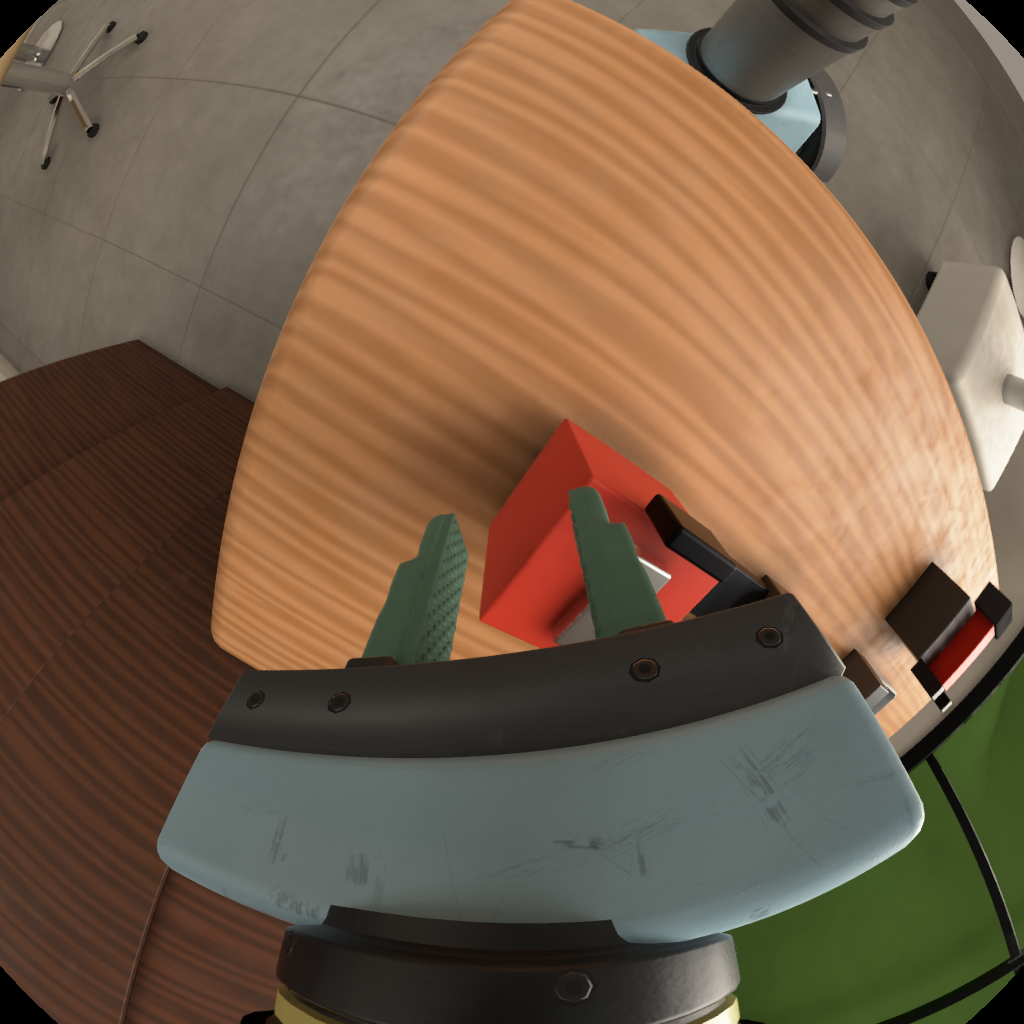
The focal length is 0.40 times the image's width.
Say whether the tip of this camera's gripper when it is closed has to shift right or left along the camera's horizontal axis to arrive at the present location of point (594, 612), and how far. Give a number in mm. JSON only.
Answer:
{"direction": "right", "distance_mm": 18}

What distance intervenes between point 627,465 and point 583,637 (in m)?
0.10

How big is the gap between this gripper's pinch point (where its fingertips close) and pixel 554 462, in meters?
0.07

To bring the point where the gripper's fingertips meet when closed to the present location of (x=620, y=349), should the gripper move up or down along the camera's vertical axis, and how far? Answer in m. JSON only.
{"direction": "up", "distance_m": 0.108}

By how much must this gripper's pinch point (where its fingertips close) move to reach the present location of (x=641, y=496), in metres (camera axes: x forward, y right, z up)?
(0.033, 0.059, 0.012)

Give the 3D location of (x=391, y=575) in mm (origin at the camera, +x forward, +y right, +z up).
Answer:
(324, -98, -52)

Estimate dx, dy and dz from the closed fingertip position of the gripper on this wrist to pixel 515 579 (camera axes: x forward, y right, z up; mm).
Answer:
(30, 0, -26)

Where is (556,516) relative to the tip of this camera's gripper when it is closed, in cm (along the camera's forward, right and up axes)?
(1.9, 1.7, 0.3)

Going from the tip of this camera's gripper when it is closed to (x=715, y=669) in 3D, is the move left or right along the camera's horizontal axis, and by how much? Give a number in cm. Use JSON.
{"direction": "right", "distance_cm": 2.8}

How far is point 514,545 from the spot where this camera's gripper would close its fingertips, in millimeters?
53

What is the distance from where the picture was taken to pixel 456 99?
0.537 feet

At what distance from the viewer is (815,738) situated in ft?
0.12

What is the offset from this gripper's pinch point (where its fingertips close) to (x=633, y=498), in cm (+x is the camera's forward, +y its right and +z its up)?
(1.9, 5.1, 1.0)

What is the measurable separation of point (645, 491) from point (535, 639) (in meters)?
0.09

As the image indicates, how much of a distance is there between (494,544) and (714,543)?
128 mm

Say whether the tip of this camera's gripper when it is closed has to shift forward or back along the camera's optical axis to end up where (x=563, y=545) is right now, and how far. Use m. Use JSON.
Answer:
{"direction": "forward", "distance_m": 0.022}

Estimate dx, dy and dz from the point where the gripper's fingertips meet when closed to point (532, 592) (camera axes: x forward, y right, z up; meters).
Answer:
(0.034, 0.008, -0.032)

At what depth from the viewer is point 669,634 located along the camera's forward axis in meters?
0.06

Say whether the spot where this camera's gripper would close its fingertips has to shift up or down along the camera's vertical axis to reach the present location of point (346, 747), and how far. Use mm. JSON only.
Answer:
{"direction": "down", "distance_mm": 32}

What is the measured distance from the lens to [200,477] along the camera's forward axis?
0.66m
